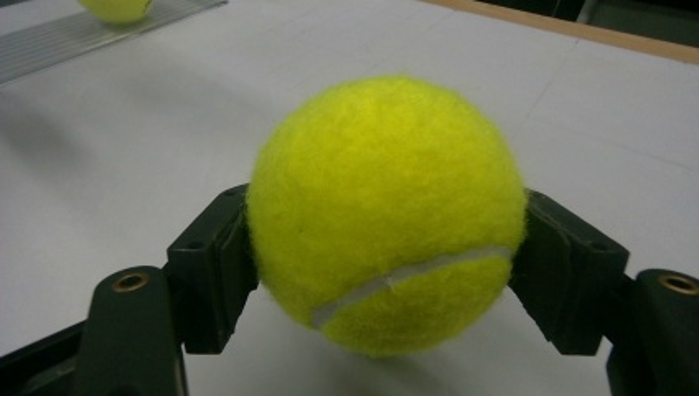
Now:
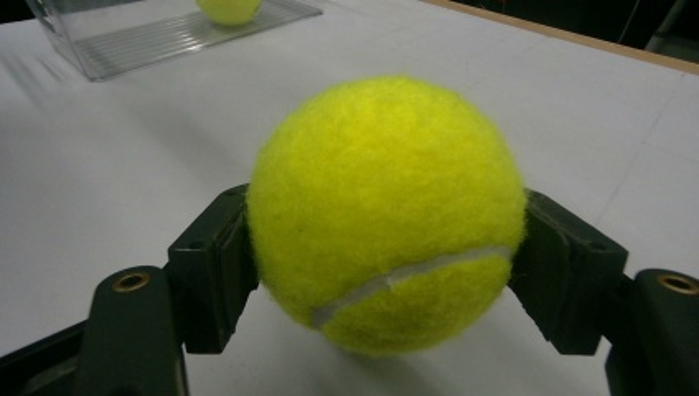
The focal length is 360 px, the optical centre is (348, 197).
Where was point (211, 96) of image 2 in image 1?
[95, 104]
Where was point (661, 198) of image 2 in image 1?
[536, 168]
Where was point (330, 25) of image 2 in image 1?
[234, 15]
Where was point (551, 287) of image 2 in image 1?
on the gripper
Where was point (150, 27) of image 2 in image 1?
[33, 30]
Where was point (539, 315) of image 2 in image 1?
on the gripper
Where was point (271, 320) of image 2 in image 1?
hidden
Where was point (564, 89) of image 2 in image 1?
[462, 65]
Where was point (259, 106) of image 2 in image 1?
[146, 111]
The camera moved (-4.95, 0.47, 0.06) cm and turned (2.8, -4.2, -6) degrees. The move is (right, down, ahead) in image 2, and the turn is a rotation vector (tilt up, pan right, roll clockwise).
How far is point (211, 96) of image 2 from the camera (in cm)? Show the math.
In image 1: (95, 104)
Lens distortion: small
With the camera's turn undone = (95, 104) rotated by (-2.8, 4.2, 6) degrees = (145, 103)
Shift in x = 145 - 211 = -66 px
Pixels from centre = 145 - 348 = -203 px
Depth = (focal length * move right - pixels from centre * move ahead) / shift = (360 * (-4.95) - (-203) * 0.06) / (-66) = (-1782 - (-12.18)) / (-66) = -1769.82 / (-66) = 26.8 cm
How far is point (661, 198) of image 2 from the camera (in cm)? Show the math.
In image 1: (536, 168)
Lens distortion: small
With the camera's turn undone = (536, 168) rotated by (-2.8, 4.2, 6) degrees = (572, 207)
Shift in x = 572 - 661 = -89 px
Pixels from centre = 572 - 348 = 224 px
Depth = (focal length * move right - pixels from centre * move ahead) / shift = (360 * (-4.95) - 224 * 0.06) / (-89) = (-1782 - 13.44) / (-89) = -1795.44 / (-89) = 20.2 cm
